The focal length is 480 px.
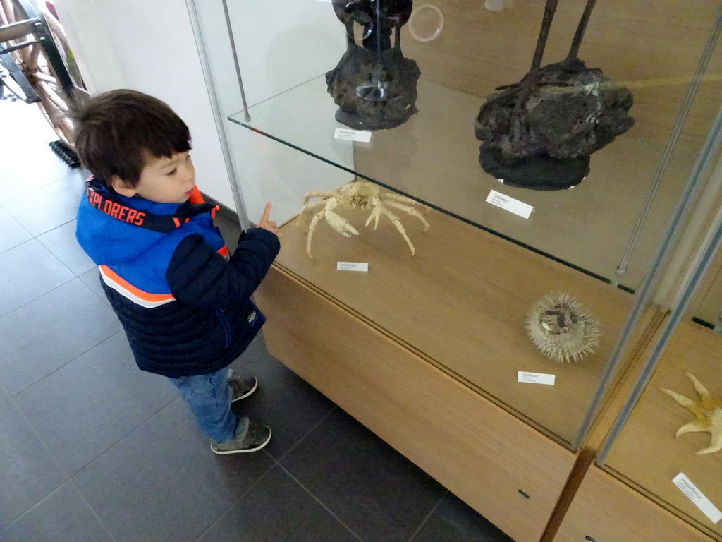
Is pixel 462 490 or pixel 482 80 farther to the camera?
pixel 462 490

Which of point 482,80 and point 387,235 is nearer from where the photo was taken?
point 482,80

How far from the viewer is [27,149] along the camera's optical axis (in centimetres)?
316

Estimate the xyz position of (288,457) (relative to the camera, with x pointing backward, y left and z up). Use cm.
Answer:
(-152, 23, -59)

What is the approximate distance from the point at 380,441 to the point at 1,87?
394 cm

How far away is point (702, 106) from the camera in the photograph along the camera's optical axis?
710 mm

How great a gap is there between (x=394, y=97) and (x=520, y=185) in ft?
1.14

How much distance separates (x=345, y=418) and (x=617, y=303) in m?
1.05

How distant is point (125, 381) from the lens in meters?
1.77

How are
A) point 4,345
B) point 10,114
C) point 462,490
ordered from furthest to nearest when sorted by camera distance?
point 10,114 > point 4,345 > point 462,490

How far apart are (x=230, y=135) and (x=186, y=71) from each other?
95cm

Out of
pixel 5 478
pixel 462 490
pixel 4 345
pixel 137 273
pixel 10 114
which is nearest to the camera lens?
pixel 137 273

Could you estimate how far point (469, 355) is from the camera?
1.07 meters

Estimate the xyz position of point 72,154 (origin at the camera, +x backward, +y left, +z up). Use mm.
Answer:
(-3004, 1804, 727)

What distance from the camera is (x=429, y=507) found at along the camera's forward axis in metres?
1.40

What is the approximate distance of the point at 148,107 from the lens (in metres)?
0.92

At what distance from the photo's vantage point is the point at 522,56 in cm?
98

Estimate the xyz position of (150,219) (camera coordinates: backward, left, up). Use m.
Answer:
(-0.94, 0.41, 0.10)

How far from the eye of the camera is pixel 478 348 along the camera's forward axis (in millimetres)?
1081

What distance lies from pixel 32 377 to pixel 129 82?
1.45 metres

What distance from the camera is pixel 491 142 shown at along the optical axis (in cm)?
90

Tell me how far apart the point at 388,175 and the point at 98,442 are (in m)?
1.34

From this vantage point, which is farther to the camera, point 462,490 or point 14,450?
point 14,450
